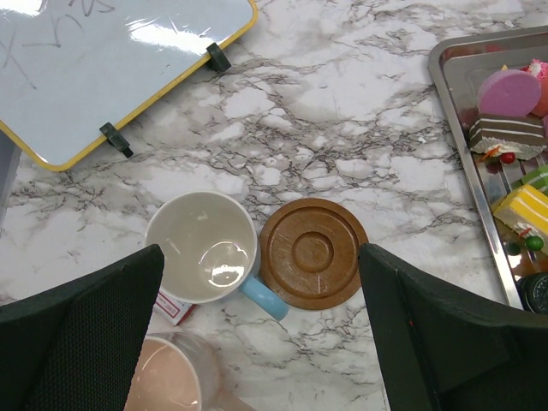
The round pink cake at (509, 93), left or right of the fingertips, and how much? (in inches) Right: 9.6 in
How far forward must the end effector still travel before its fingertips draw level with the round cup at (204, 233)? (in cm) Approximately 10.2 cm
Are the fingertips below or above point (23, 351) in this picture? Above
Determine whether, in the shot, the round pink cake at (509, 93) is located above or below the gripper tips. Above
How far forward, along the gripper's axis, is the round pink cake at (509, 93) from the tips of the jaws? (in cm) Approximately 22.3 cm
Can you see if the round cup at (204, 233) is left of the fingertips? Yep
